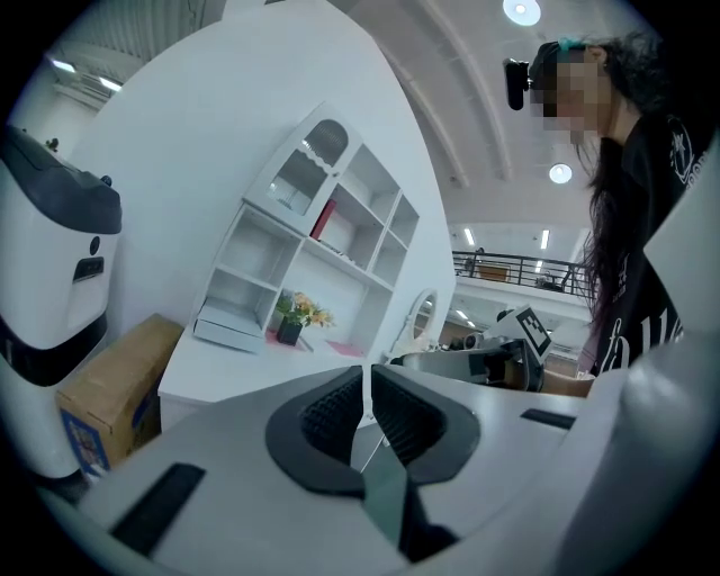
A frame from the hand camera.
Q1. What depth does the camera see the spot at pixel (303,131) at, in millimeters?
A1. 587 mm

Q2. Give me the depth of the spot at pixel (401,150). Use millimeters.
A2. 1377 mm

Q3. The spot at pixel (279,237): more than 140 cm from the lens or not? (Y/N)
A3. N

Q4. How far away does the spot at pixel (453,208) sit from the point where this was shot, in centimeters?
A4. 524.1 cm

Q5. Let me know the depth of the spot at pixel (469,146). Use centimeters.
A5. 351.0 cm

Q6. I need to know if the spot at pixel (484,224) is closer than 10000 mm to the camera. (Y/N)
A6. Y

